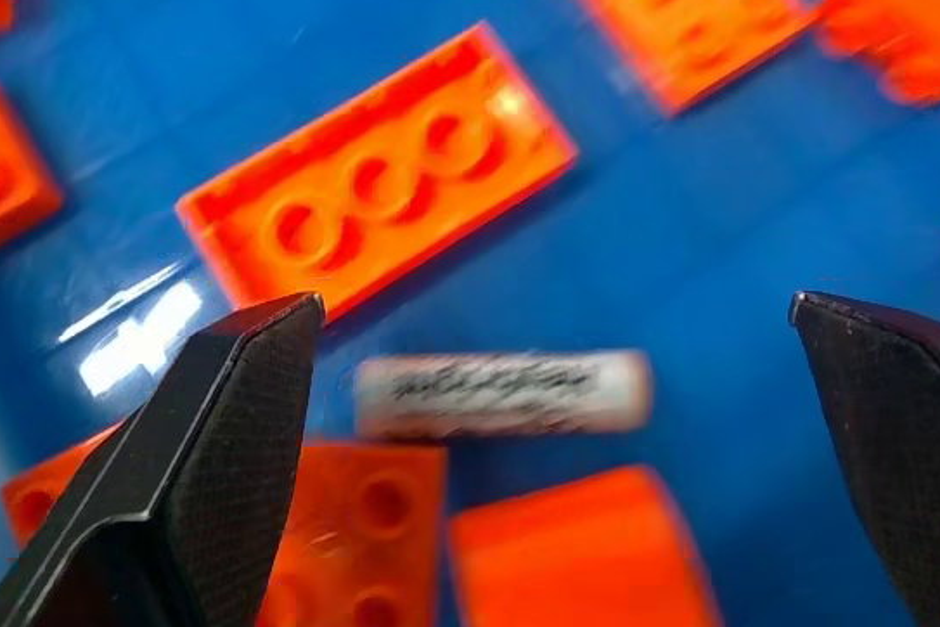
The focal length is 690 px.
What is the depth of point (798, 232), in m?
0.132
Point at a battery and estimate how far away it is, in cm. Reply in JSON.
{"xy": [430, 395], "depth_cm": 11.1}
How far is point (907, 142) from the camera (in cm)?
13.7
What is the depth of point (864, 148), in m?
0.137
